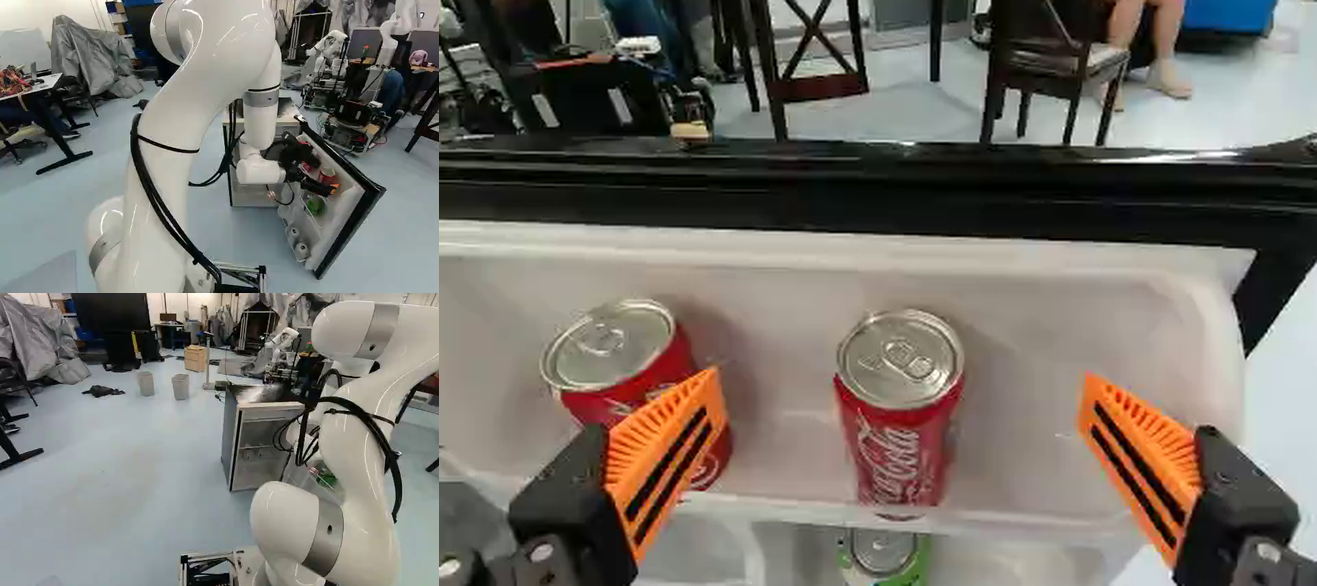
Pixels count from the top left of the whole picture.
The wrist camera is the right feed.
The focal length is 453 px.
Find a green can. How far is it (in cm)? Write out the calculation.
Pixel: (886, 583)
Opposite edges: (840, 572), (925, 579)
Size in the image = √((925 − 840)² + (579 − 572)²) = 85 px
Physical size ≈ 5.7 cm
Depth = focal length × physical size ÷ size in the image = 453 × 5.7 ÷ 85 = 30.4 cm
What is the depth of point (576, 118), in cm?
111.1
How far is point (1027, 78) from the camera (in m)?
1.632
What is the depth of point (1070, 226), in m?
0.172
